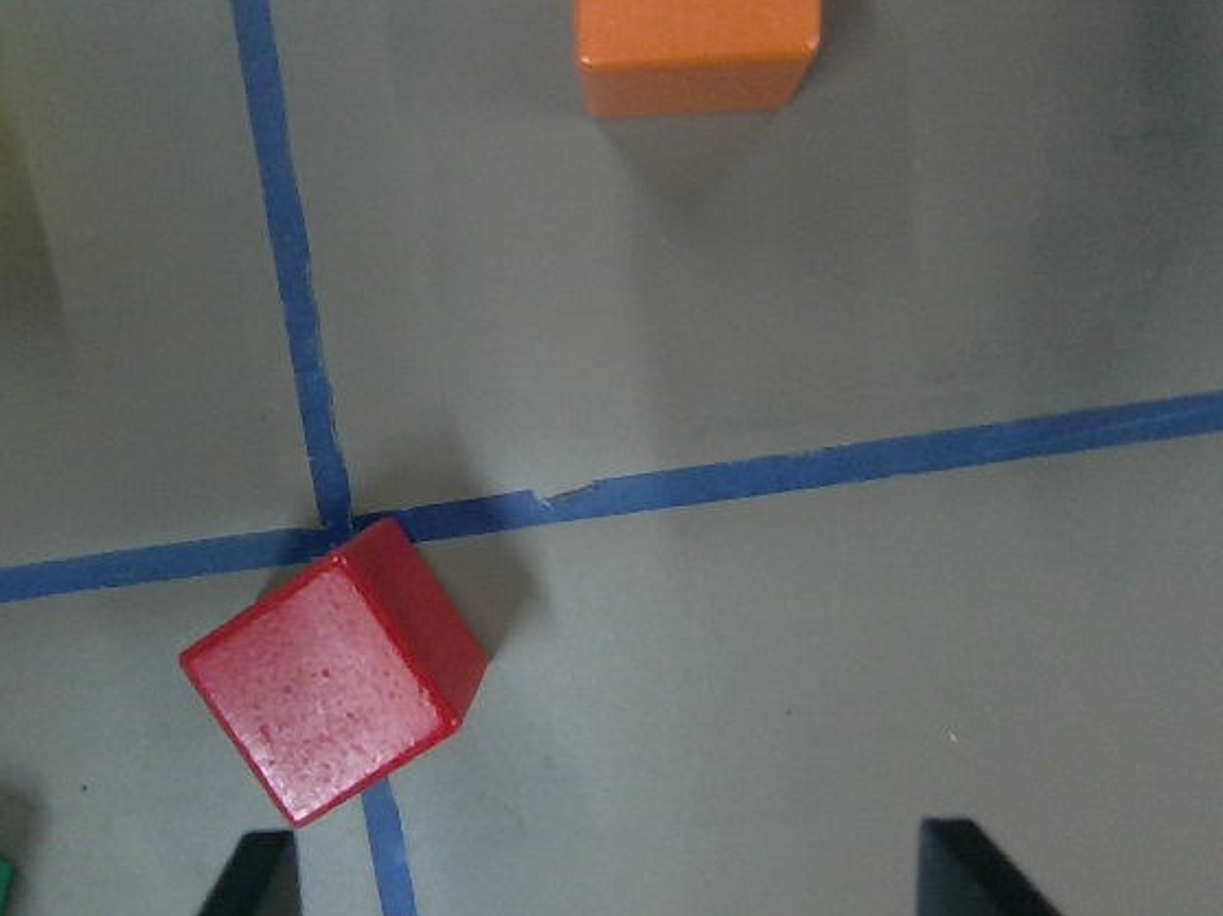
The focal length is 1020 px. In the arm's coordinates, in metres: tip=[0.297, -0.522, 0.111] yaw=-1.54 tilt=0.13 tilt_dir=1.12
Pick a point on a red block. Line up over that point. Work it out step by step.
Red block: at (353, 667)
Spot straight below the gripper: (621, 672)
Offset right in the picture ≈ -0.059 m
Offset up in the picture ≈ 0.013 m
Picture right, in the arm's axes = (cos(yaw), sin(yaw)) = (cos(-1.54), sin(-1.54)) = (0.031, -1.000)
Picture up, in the arm's axes = (-sin(yaw), cos(yaw)) = (1.000, 0.031)
Move = offset right * picture right + offset up * picture up = -0.059 * (0.031, -1.000) + 0.013 * (1.000, 0.031) = (0.011, 0.059) m
Target = tip + move = (0.297, -0.522) + (0.011, 0.059) = (0.308, -0.463) m
Distance to move = sqrt(0.011^2 + 0.059^2) = 0.060 m
Lined up before the move (within 0.02 m)? 0.060 >= 0.02, so no
